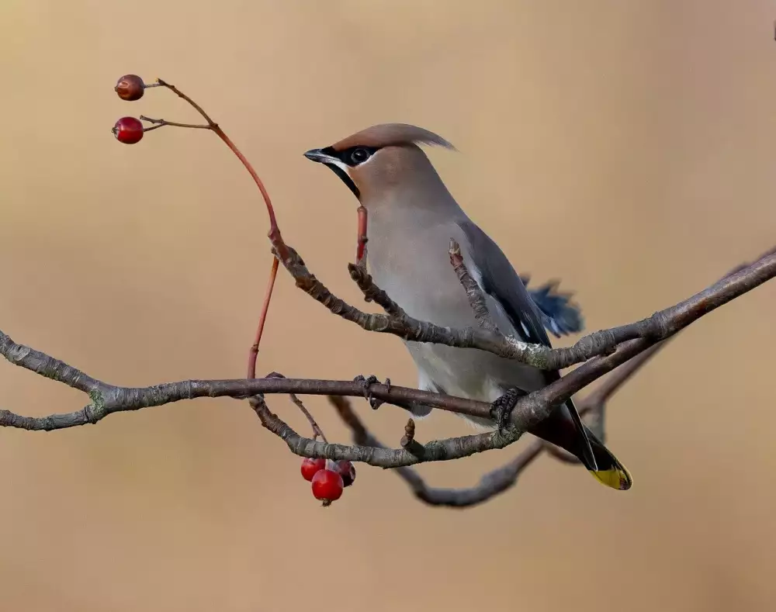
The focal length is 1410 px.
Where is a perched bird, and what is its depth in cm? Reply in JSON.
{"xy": [438, 288], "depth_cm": 59.6}
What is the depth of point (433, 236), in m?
0.611
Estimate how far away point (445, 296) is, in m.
0.596
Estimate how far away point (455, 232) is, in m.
0.617
